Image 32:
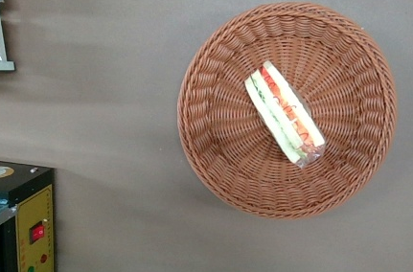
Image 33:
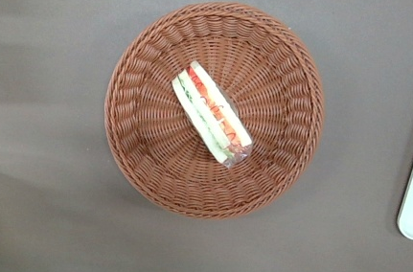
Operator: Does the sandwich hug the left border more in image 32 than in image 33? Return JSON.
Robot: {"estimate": "no"}
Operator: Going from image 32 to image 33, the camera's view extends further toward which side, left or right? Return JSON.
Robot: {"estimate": "right"}
